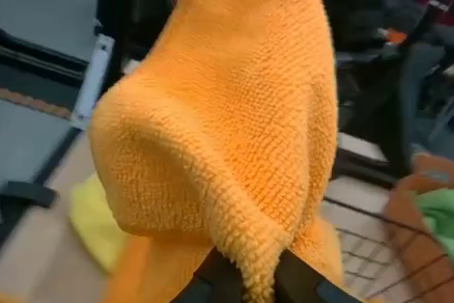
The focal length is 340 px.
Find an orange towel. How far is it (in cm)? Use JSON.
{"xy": [214, 130], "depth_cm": 9.9}
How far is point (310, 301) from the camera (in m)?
0.064
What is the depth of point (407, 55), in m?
0.196
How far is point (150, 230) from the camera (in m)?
0.116
